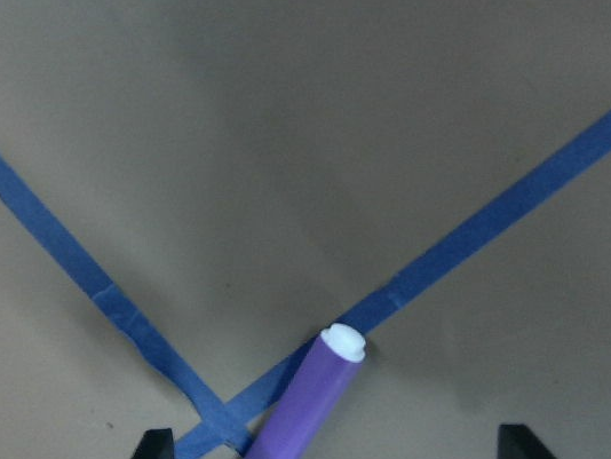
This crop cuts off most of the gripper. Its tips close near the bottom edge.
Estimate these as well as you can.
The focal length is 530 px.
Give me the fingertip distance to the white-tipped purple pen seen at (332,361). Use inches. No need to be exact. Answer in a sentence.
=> Measured from the fingertips, the white-tipped purple pen seen at (332,361) is 1 in away.
